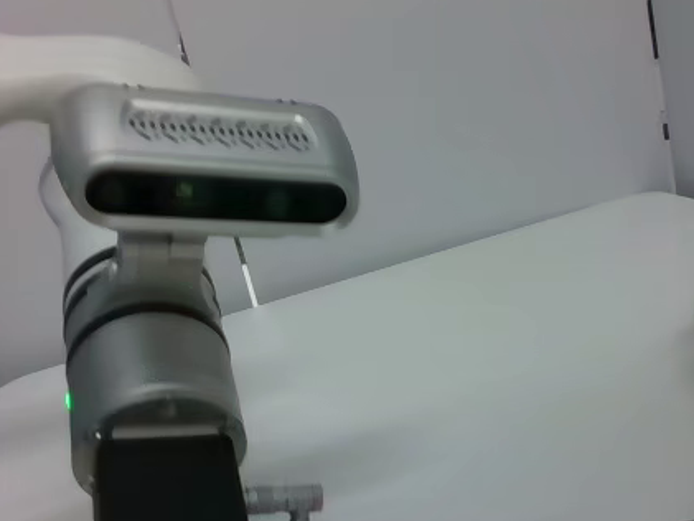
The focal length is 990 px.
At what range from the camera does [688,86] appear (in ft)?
2.804

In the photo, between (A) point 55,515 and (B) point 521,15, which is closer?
(A) point 55,515

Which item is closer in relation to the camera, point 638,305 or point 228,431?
point 228,431

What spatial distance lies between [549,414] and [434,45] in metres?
0.420

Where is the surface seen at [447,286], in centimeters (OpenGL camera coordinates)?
(8.0, -2.0, -78.9)

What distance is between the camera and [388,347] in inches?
26.90

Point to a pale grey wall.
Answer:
(422,61)

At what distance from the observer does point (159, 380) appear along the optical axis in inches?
12.97

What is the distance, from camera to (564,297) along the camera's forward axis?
27.55 inches

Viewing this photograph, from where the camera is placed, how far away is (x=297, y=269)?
873 millimetres

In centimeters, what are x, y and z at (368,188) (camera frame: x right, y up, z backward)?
(1.9, 6.2, -86.9)

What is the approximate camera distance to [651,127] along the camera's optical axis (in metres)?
0.907

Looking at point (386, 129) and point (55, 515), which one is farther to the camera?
point (386, 129)

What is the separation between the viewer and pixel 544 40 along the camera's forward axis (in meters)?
0.868

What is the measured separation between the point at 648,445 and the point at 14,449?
0.410 metres

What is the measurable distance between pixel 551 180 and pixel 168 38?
13.82 inches

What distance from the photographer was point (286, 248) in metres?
0.866

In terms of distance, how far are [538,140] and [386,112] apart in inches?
5.58
